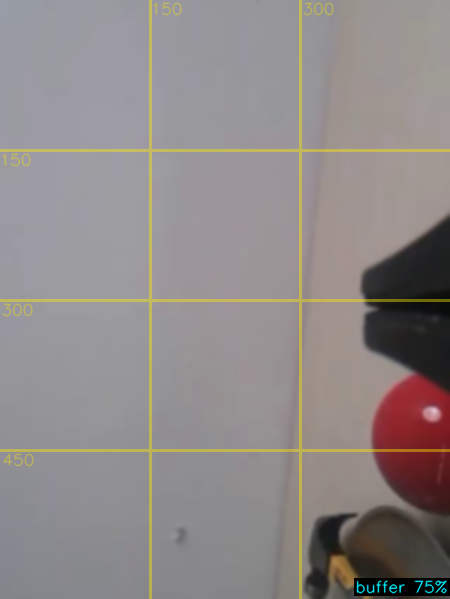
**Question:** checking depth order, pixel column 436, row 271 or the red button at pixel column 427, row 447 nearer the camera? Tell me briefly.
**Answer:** It's pixel column 436, row 271.

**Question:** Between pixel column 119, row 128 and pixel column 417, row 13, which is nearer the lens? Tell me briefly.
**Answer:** Pretty sure it's pixel column 417, row 13.

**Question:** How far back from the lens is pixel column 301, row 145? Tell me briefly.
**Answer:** I'd estimate 69.3 centimeters.

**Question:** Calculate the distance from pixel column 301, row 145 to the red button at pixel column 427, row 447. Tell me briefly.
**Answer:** Approximately 36.8 centimeters.

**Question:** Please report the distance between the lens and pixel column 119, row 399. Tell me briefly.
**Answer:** The depth is 69.3 centimeters.

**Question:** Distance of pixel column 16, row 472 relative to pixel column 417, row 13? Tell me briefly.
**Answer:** It comes to 53.9 centimeters.

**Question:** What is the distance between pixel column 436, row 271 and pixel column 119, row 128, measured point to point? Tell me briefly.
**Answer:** They're about 57.3 centimeters apart.

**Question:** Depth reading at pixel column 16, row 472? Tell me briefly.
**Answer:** Approximately 67.6 centimeters.

